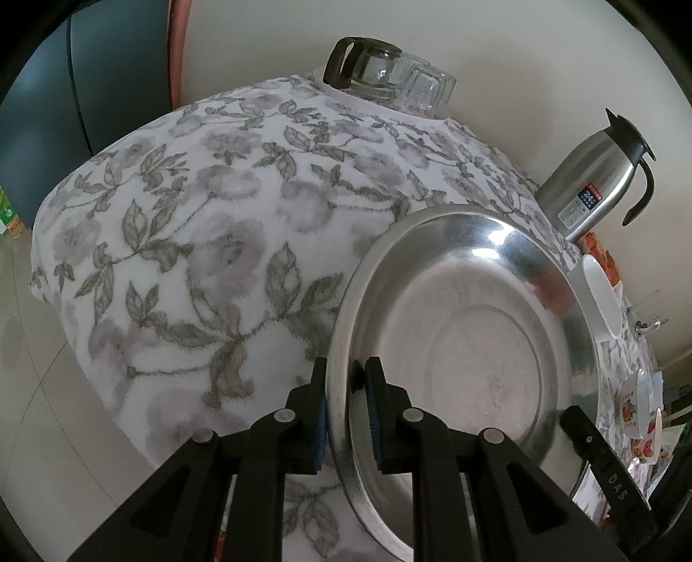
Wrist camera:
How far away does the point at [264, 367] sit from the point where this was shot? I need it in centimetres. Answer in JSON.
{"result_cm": 14.9}
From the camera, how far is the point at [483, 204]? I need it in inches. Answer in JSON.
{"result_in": 11.7}
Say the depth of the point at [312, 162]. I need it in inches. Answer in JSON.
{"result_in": 9.6}
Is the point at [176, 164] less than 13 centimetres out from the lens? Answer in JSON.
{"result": false}
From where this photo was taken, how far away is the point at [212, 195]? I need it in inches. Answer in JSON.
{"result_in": 7.7}
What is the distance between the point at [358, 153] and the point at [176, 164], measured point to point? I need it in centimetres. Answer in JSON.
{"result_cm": 20.0}
